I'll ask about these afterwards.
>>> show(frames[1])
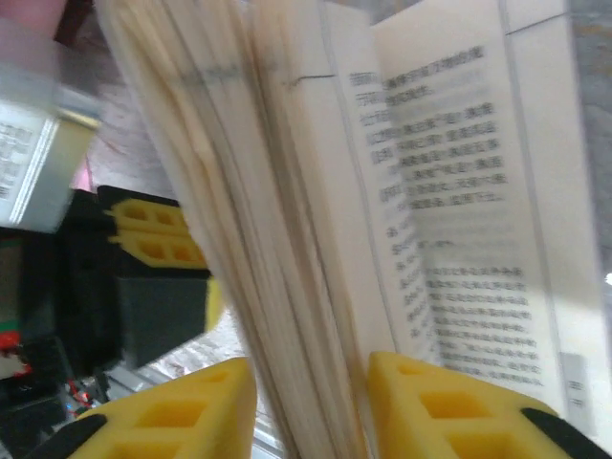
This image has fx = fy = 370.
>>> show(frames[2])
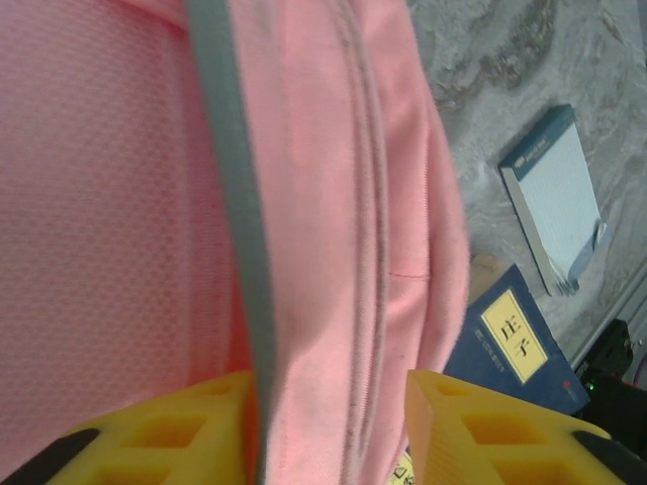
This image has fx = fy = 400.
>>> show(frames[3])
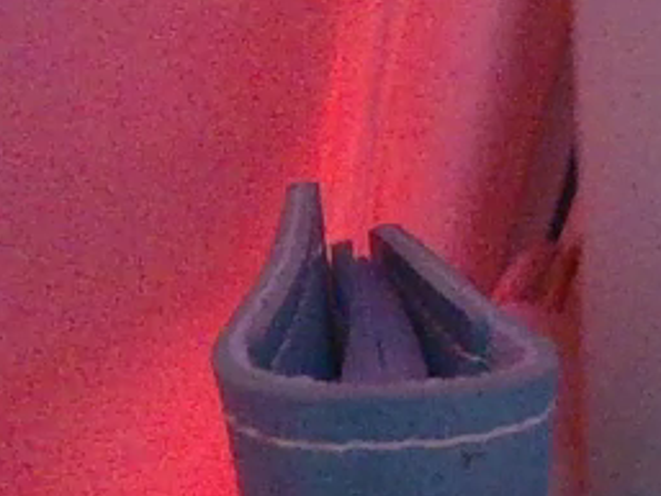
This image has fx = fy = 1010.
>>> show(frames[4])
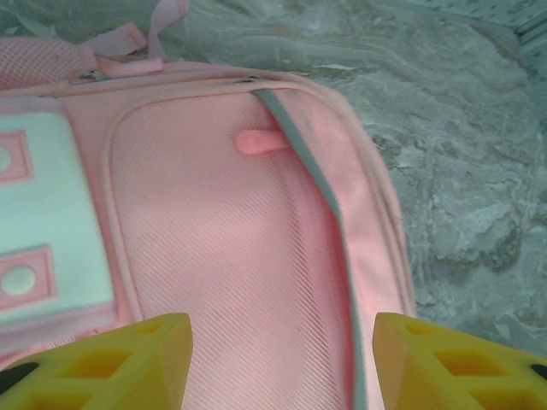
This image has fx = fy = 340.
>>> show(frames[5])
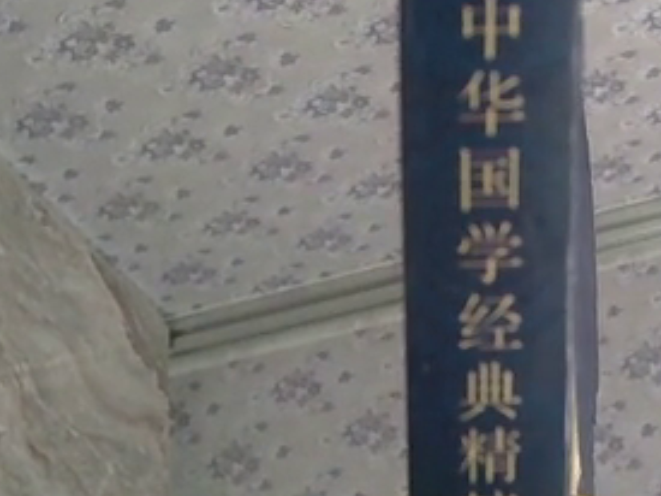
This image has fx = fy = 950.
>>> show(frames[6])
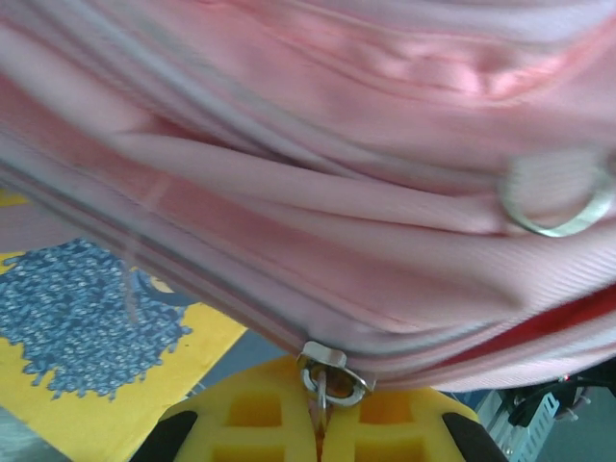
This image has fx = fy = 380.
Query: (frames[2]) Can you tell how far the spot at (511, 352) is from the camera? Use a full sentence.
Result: The z-distance from the camera to the spot at (511, 352) is 12.3 inches.
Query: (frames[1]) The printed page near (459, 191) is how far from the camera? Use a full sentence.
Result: The z-distance from the camera to the printed page near (459, 191) is 4.6 inches.
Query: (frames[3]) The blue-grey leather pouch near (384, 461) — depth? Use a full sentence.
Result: The blue-grey leather pouch near (384, 461) sits 2.1 inches from the camera.
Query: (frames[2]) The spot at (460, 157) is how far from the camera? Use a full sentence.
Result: The spot at (460, 157) is at a depth of 11.4 inches.
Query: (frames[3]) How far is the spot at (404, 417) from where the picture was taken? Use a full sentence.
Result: The z-distance from the camera to the spot at (404, 417) is 2.1 inches.
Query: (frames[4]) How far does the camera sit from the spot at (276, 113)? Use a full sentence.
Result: Along the camera's viewing axis, the spot at (276, 113) is 7.6 inches out.
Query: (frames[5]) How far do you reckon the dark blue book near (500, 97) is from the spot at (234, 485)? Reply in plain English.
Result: Straight-line distance, the dark blue book near (500, 97) to the spot at (234, 485): 34.2 inches.
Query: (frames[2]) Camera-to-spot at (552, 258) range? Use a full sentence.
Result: Relative to the camera, the spot at (552, 258) sits at a depth of 13.6 inches.
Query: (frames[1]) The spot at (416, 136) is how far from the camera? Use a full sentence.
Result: Relative to the camera, the spot at (416, 136) sits at a depth of 4.7 inches.
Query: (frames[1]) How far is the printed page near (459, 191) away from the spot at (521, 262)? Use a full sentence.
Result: The Euclidean distance from the printed page near (459, 191) to the spot at (521, 262) measures 1.1 inches.
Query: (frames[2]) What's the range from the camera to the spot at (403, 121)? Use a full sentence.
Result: The distance from the camera to the spot at (403, 121) is 6.2 inches.
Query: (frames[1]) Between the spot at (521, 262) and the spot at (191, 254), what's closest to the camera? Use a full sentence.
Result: Between the spot at (521, 262) and the spot at (191, 254), the one more in the foreground is the spot at (521, 262).
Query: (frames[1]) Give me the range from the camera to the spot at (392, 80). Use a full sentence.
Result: The distance from the camera to the spot at (392, 80) is 4.6 inches.
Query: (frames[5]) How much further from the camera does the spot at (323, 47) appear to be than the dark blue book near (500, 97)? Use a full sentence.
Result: The range offset of the spot at (323, 47) beyond the dark blue book near (500, 97) is 24.2 inches.
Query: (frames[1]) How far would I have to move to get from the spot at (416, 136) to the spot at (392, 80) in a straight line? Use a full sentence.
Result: A string stretched from the spot at (416, 136) to the spot at (392, 80) would measure 0.7 inches.
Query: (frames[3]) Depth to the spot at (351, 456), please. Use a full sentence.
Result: The spot at (351, 456) sits 2.1 inches from the camera.
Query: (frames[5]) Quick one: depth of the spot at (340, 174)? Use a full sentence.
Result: The camera is separated from the spot at (340, 174) by 31.1 inches.
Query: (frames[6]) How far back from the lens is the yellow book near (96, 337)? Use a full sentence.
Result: By my estimate, the yellow book near (96, 337) is 7.6 inches from the camera.
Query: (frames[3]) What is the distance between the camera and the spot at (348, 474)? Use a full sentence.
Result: The camera is separated from the spot at (348, 474) by 2.1 inches.
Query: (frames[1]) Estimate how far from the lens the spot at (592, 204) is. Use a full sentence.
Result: The estimated depth of the spot at (592, 204) from the camera is 3.9 inches.
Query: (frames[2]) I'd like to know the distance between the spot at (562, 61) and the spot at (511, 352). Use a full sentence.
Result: A straight line from the spot at (562, 61) to the spot at (511, 352) would be 10.0 inches long.
